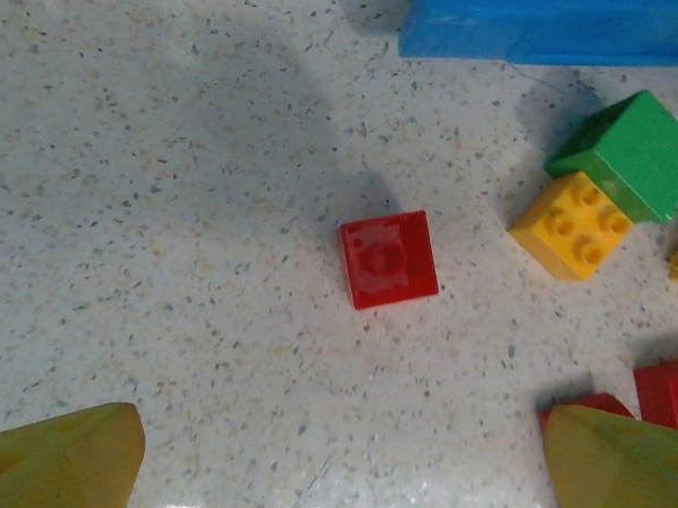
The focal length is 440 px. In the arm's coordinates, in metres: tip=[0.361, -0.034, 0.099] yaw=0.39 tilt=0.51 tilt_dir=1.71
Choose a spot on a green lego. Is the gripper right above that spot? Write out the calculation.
Green lego: pixel (628, 151)
Spot straight below the gripper: (314, 355)
Gap right in the image ≈ 0.113 m
Gap up in the image ≈ 0.077 m
Image right, in the arm's axes = (cos(yaw), sin(yaw)) = (cos(0.39), sin(0.39)) = (0.925, 0.380)
Image up, in the arm's axes = (-sin(yaw), cos(yaw)) = (-0.380, 0.925)
Move = gap right * image right + gap up * image up = 0.113 * (0.925, 0.380) + 0.077 * (-0.380, 0.925) = (0.075, 0.114) m
Target = tip + move = (0.361, -0.034) + (0.075, 0.114) = (0.436, 0.080) m
Distance to move = sqrt(0.075^2 + 0.114^2) = 0.136 m
Lined up (within 0.02 m)? 0.136 >= 0.02, so no
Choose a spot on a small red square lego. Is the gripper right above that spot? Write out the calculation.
Small red square lego: pixel (388, 259)
Spot straight below the gripper: (314, 355)
Gap right in the image ≈ 0.025 m
Gap up in the image ≈ 0.038 m
Image right, in the arm's axes = (cos(yaw), sin(yaw)) = (cos(0.39), sin(0.39)) = (0.925, 0.380)
Image up, in the arm's axes = (-sin(yaw), cos(yaw)) = (-0.380, 0.925)
Move = gap right * image right + gap up * image up = 0.025 * (0.925, 0.380) + 0.038 * (-0.380, 0.925) = (0.009, 0.045) m
Target = tip + move = (0.361, -0.034) + (0.009, 0.045) = (0.370, 0.011) m
Distance to move = sqrt(0.009^2 + 0.045^2) = 0.046 m
Lined up (within 0.02 m)? 0.046 >= 0.02, so no
